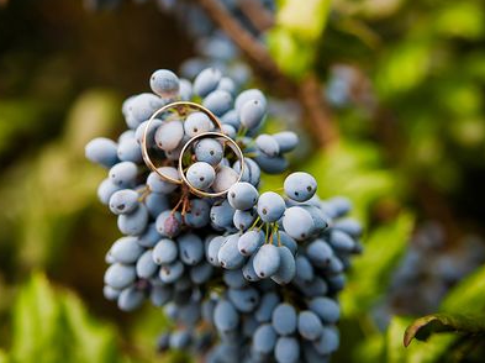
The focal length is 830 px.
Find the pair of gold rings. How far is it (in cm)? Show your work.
Position in the image: (186, 146)
Opposite edges: (145, 126), (242, 175)
Size in the image = sqrt((242 - 145)**2 + (175 - 126)**2) = 109 px
Physical size ~ 2.7 cm
Distance from the camera = focal length * physical size / size in the image = 830 * 2.7 / 109 = 20.6 cm
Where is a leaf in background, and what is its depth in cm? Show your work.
Position in the image: (375, 264)
Opposite edges: (346, 316), (406, 212)
Size in the image = sqrt((406 - 346)**2 + (316 - 212)**2) = 120 px
Physical size ~ 3.9 cm
Distance from the camera = focal length * physical size / size in the image = 830 * 3.9 / 120 = 27.0 cm
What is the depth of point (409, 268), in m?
0.347
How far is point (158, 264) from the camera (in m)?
0.215
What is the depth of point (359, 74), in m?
0.388
